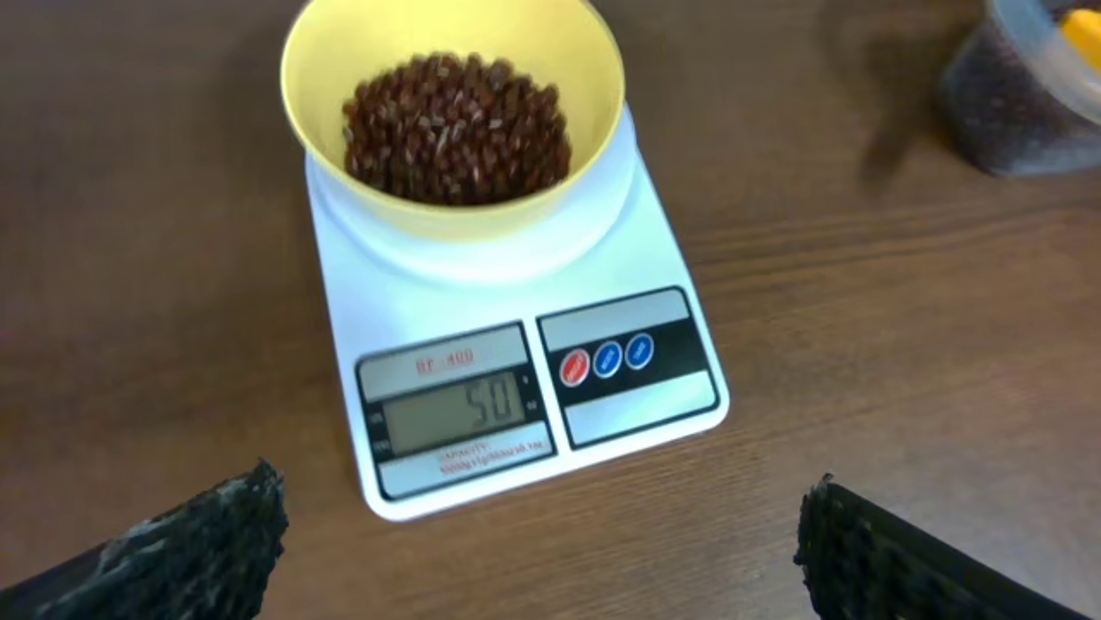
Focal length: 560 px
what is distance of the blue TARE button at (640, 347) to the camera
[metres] approximately 0.237 m
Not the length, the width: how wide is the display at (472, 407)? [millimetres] approximately 21 mm
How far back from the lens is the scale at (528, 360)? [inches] approximately 9.0 in
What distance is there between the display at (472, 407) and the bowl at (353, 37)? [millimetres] approximately 152 mm
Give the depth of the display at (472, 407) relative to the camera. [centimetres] approximately 22.0 cm
